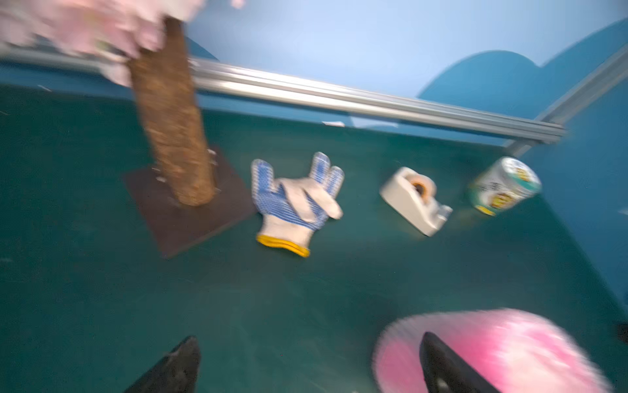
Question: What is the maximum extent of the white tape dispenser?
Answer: 4.4 inches

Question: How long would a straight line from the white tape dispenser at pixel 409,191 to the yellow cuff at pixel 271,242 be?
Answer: 9.5 inches

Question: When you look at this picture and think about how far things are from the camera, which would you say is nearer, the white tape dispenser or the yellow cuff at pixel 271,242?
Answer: the yellow cuff

